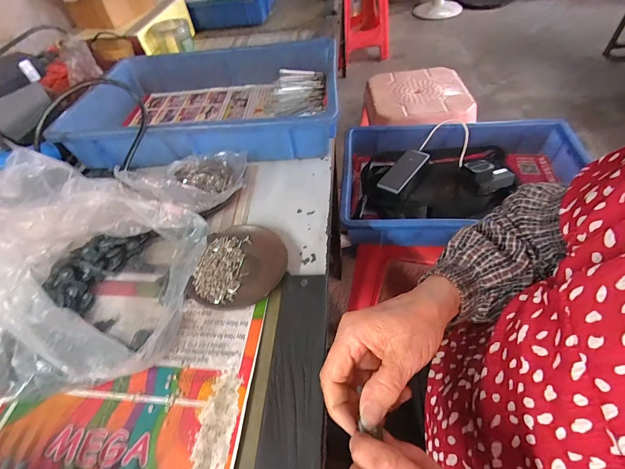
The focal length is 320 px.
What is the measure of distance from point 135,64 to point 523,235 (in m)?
0.749

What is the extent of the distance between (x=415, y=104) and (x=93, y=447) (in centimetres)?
99.4

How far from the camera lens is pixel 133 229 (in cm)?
38.0

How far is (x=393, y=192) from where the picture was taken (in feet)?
1.953

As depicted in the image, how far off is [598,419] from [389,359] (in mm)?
126

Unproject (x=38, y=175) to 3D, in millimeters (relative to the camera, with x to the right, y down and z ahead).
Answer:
(-336, -72, 387)

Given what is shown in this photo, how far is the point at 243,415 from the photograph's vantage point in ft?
0.888

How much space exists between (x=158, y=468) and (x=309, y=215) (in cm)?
29.5

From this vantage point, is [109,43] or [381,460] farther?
[109,43]

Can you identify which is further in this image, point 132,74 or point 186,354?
point 132,74

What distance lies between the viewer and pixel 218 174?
473 mm

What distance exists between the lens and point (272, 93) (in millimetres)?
621

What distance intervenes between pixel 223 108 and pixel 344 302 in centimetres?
67.4

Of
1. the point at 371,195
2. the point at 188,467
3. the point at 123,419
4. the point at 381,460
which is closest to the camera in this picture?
the point at 381,460

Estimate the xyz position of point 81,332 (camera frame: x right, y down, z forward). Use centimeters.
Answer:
(-21.3, 9.0, 29.2)

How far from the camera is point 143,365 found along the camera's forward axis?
0.288 meters

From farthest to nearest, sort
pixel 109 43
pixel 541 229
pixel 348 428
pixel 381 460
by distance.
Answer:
pixel 109 43
pixel 541 229
pixel 348 428
pixel 381 460

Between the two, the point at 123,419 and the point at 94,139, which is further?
the point at 94,139

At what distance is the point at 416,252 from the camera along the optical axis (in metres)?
0.623

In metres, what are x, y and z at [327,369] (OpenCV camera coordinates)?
(0.011, 0.100, 0.235)

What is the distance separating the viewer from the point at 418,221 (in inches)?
20.05

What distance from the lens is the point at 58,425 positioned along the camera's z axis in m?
0.280

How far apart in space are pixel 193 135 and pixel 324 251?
259 mm
